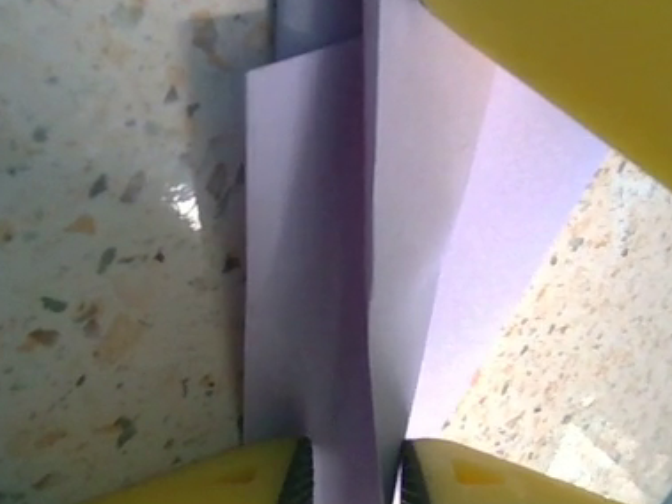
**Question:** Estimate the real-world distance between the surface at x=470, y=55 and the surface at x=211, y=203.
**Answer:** 36 millimetres

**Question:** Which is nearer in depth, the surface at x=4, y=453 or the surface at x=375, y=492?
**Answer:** The surface at x=4, y=453

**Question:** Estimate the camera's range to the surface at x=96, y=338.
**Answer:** 66 millimetres

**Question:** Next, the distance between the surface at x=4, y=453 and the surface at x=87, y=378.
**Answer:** 9 millimetres

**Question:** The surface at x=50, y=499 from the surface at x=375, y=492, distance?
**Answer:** 49 millimetres

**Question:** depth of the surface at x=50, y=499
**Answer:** 69 millimetres

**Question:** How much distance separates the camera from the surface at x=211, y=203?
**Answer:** 69 millimetres

